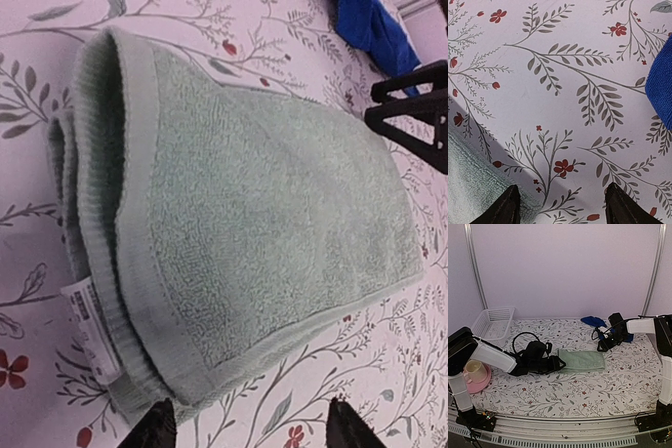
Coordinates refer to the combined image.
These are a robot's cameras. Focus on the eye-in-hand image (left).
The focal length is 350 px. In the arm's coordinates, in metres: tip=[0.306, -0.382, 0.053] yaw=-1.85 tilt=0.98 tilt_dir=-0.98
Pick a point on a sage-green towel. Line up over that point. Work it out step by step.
Sage-green towel: at (264, 227)
Spot straight below the gripper: (208, 405)
Error right in the picture ≈ 0.032 m
Error up in the picture ≈ 0.070 m
Picture right, in the arm's axes = (cos(yaw), sin(yaw)) = (cos(-1.85), sin(-1.85)) = (-0.276, -0.961)
Picture up, in the arm's axes = (-sin(yaw), cos(yaw)) = (0.961, -0.276)
Move = error right × picture right + error up × picture up = 0.032 × (-0.276, -0.961) + 0.070 × (0.961, -0.276) = (0.058, -0.050) m
New position = tip + move = (0.306, -0.382) + (0.058, -0.050) = (0.364, -0.432) m
Length of the move = √(0.058² + (-0.050)²) = 0.077 m
Lined up before the move (within 0.02 m)? 0.077 ≥ 0.02, so no
